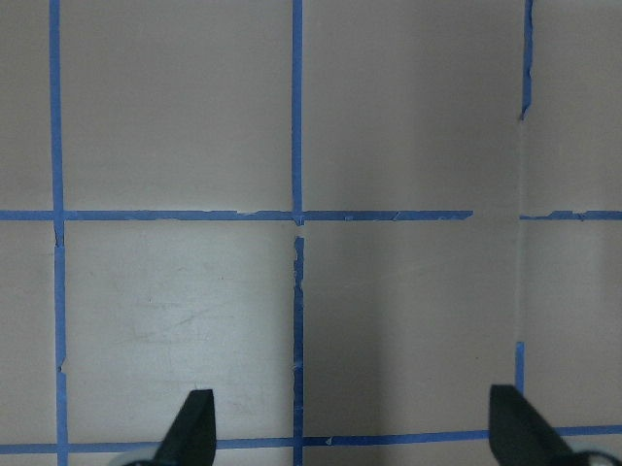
| the surface at (48, 377) depth (from camera) (centimeters) | 45.7 |
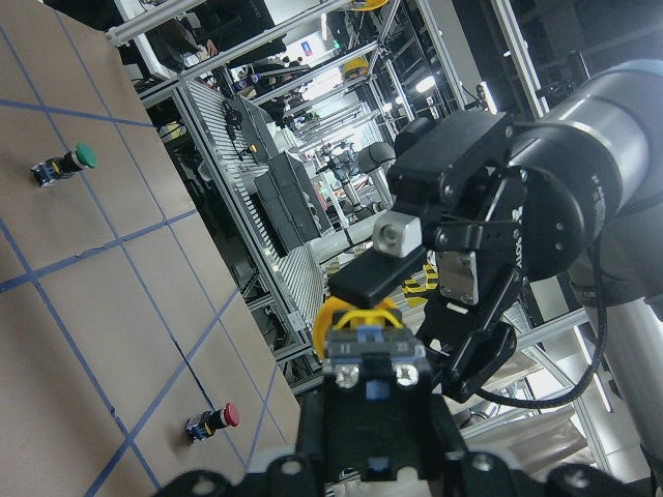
| the surface at (502, 355) depth (from camera) (centimeters) | 26.2 |
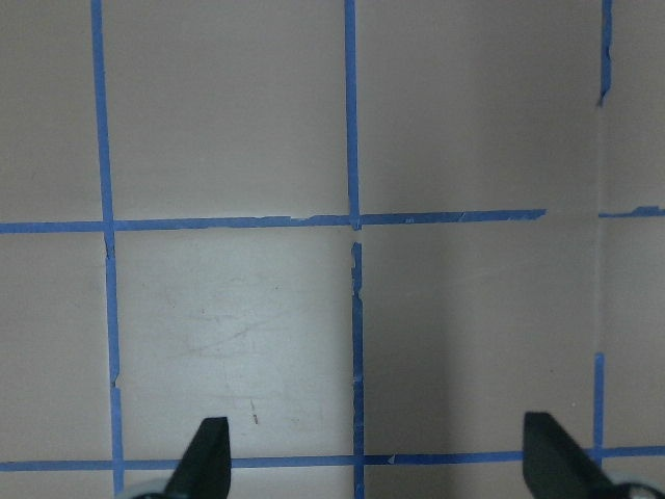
| the surface at (592, 353) depth (from camera) (centimeters) | 47.9 |
